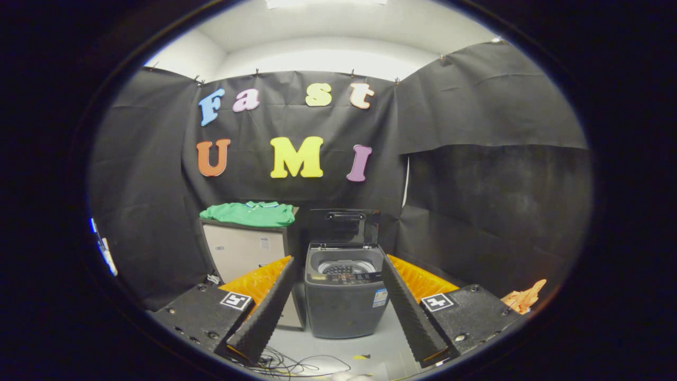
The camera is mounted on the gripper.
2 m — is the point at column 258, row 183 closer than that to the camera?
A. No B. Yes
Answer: B. Yes
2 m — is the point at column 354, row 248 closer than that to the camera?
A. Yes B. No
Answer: A. Yes
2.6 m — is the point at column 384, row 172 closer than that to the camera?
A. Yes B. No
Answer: A. Yes
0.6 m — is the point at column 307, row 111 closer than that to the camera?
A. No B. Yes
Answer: A. No
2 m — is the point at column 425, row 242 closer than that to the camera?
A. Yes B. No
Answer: A. Yes
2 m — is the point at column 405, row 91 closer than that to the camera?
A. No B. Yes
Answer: B. Yes
